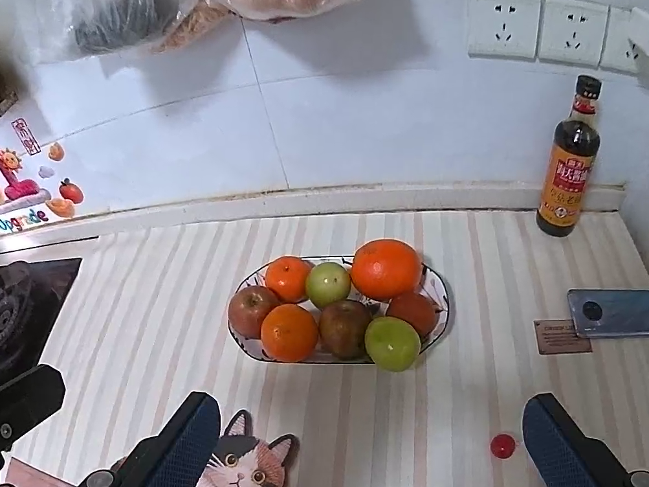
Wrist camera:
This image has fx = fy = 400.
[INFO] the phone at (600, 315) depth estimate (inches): 18.4
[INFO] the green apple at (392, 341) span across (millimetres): 59
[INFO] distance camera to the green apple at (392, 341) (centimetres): 40.4
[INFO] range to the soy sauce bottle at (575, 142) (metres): 0.440
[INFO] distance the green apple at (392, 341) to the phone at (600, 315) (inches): 11.4
